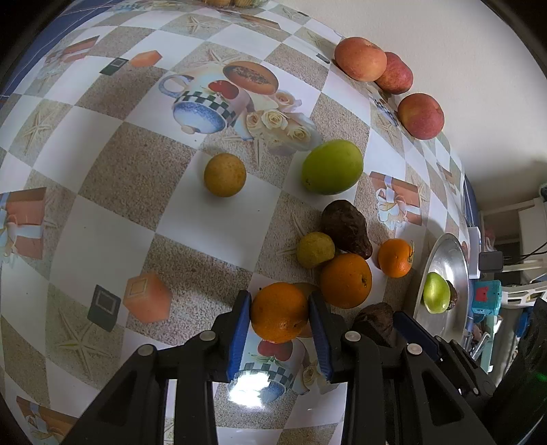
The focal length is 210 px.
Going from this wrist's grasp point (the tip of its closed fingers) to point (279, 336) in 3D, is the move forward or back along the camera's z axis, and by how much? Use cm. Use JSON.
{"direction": "back", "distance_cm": 2.0}

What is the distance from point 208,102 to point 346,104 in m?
0.146

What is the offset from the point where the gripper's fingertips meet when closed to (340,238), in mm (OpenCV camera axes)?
(43, -36, 8)

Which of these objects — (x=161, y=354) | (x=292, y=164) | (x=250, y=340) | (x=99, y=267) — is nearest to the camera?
(x=161, y=354)

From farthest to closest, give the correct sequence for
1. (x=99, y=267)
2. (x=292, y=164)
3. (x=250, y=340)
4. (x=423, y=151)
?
(x=423, y=151)
(x=292, y=164)
(x=250, y=340)
(x=99, y=267)

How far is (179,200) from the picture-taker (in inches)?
4.64

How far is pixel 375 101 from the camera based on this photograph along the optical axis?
0.219m

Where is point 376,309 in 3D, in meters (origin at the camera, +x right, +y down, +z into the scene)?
(0.076, 0.053, 0.142)

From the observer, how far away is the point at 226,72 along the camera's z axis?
0.447ft

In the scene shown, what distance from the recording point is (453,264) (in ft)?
0.793

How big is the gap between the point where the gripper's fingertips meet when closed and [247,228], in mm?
47

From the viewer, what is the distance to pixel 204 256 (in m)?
0.121

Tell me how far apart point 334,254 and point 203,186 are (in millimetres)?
98

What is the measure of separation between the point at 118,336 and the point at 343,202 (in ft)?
0.563

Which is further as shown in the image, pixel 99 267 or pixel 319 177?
pixel 319 177

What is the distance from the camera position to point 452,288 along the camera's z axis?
21.7 cm

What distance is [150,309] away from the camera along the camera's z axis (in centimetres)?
10.3

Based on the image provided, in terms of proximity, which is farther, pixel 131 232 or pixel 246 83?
pixel 246 83

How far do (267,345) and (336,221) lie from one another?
0.312 ft

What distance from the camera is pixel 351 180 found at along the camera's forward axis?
5.39 inches

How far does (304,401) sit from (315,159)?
18.6 centimetres

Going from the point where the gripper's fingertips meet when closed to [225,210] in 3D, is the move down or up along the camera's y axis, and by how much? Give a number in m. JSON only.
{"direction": "up", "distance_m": 0.054}

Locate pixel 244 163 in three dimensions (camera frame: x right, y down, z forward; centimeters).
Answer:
(-2.2, -5.4, 13.8)

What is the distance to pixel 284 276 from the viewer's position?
141 mm

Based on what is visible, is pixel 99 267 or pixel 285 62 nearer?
pixel 99 267

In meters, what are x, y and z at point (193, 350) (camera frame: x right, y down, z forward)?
(-0.032, 0.042, 0.068)

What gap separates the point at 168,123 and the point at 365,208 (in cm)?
18.0
